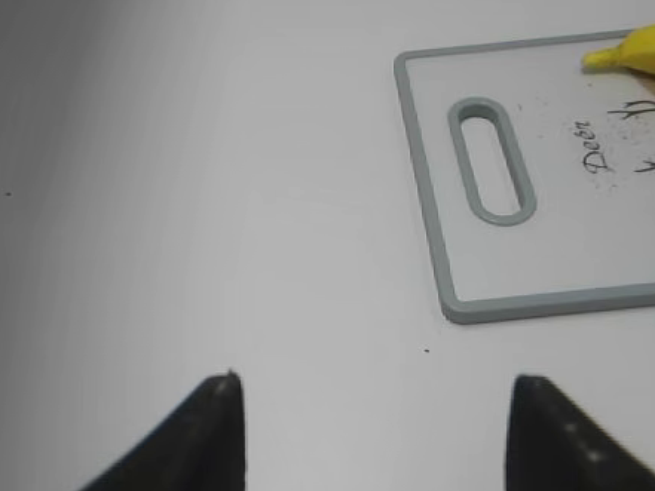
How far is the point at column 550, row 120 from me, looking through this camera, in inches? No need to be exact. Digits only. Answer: 18
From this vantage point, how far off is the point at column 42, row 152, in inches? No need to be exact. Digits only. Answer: 19
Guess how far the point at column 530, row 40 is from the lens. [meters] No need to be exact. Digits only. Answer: 0.52
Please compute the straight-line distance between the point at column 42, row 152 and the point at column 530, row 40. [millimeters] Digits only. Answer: 347
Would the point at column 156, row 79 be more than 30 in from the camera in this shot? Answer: no
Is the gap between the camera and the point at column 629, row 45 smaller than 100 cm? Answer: yes
